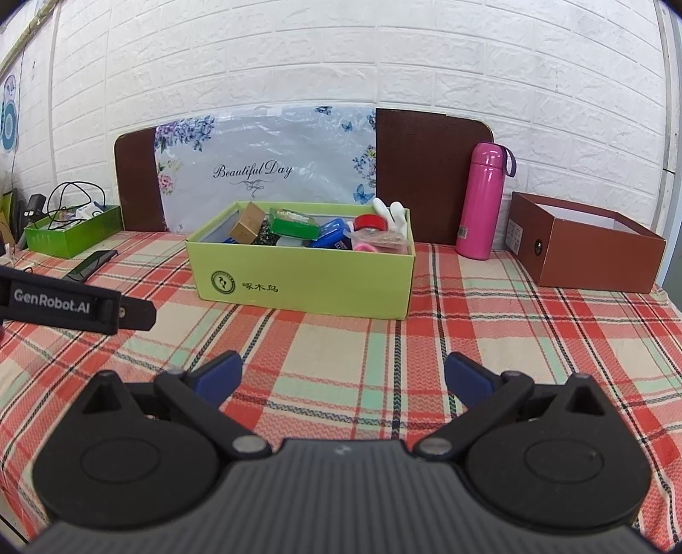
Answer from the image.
> What's the camera depth reading for the brown box at column 588, row 252?
It's 374 millimetres away.
> Say the depth of the pink flask at column 481, row 200.
I'd estimate 473 millimetres.
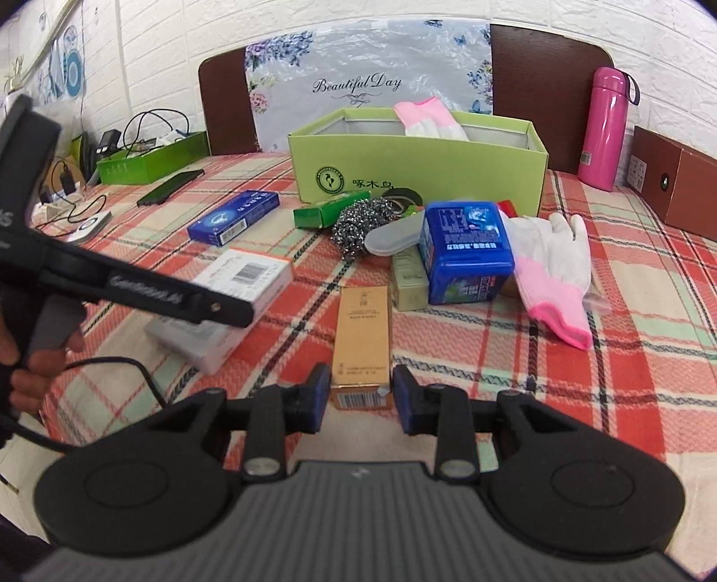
> What's the camera depth reading for the surface at column 385, row 125?
It's 445 millimetres away.
> Say the depth of the surface at column 366, row 102.
I'd estimate 536 millimetres.
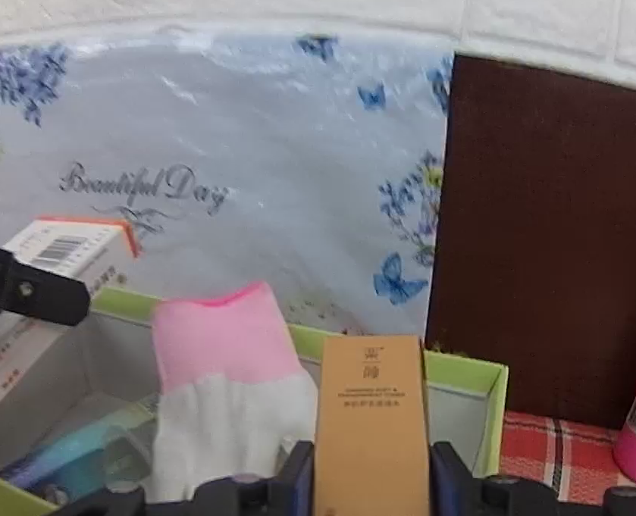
> What's the camera depth reading for the checked cloth at column 549, row 443?
It's 343 millimetres away.
> Say the depth of the pink-and-white sock at column 224, row 379.
I'd estimate 267 millimetres.
